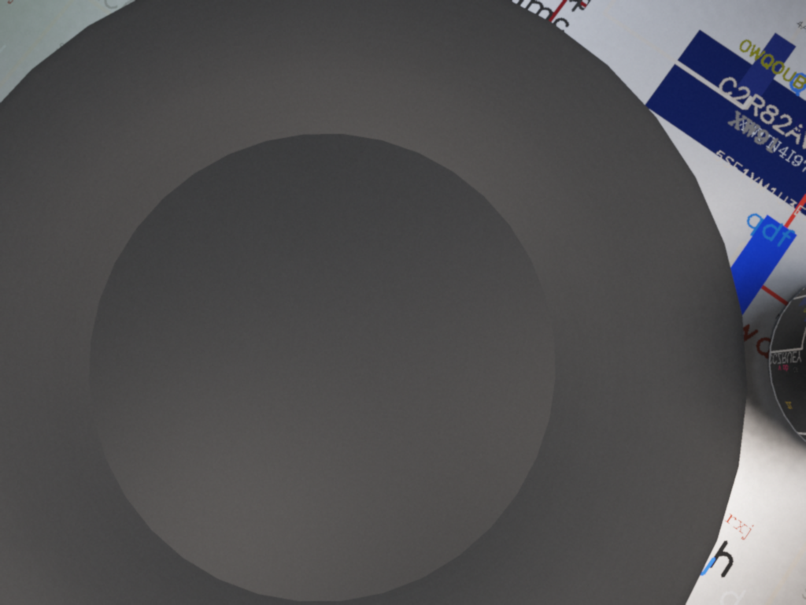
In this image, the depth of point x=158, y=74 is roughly 241 mm.
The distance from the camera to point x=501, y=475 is 233 mm.
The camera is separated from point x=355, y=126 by 247 mm.
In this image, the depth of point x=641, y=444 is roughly 227 mm.
